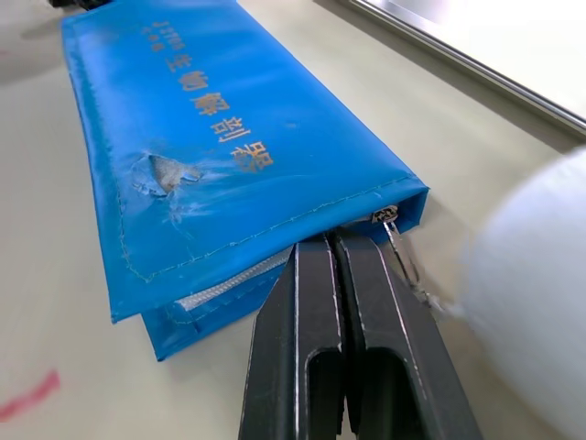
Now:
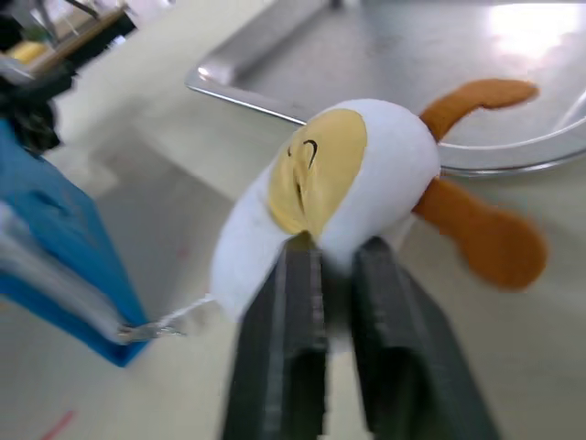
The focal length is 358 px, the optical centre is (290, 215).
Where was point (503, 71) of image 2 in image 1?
out of view
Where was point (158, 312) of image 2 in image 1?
hidden
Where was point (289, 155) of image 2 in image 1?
out of view
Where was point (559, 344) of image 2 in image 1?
out of view
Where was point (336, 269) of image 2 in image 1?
moved
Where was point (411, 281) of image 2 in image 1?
on the gripper
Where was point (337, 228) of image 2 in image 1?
out of view
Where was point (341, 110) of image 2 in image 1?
out of view
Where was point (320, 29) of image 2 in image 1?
out of view
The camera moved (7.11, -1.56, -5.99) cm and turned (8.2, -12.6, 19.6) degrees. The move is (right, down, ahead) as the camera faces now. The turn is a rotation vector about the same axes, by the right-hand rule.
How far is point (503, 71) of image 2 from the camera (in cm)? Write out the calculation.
Same point in image 1: out of view, so can't triangulate
Depth ≈ 17.2 cm
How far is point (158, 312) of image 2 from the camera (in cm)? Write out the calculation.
Same point in image 1: hidden, so can't triangulate
Depth ≈ 16.8 cm
